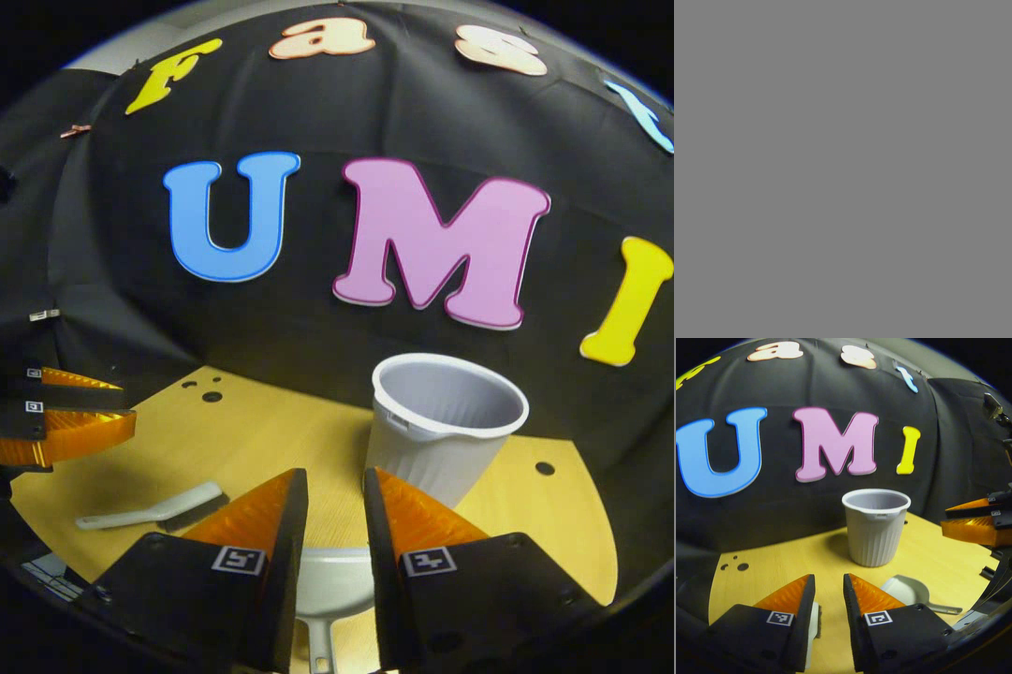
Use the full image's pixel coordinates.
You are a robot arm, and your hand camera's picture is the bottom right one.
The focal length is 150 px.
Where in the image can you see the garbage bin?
[876,532]

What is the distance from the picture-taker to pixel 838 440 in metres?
0.424

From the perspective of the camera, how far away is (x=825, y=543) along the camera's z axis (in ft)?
1.887

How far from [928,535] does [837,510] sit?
1.466 feet

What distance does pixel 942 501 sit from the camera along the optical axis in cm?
78.4

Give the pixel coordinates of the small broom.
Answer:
(812, 636)

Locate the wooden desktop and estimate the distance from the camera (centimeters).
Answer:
[770,562], 45.3 centimeters

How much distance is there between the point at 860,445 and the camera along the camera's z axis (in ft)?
1.540

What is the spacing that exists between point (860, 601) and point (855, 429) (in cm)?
50.4

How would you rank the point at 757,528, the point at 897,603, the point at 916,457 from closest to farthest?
the point at 897,603, the point at 757,528, the point at 916,457

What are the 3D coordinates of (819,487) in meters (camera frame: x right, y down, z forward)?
(-0.078, -0.067, 0.465)

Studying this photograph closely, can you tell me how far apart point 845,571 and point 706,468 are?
1.762 ft

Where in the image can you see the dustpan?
[907,592]

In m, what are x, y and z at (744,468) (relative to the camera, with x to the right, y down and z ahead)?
(-0.254, -0.113, 0.310)

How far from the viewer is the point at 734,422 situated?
0.244 m

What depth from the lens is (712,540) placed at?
340mm

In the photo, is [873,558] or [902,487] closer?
[873,558]

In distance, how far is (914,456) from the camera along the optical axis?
638mm

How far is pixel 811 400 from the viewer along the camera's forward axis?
1.050 ft
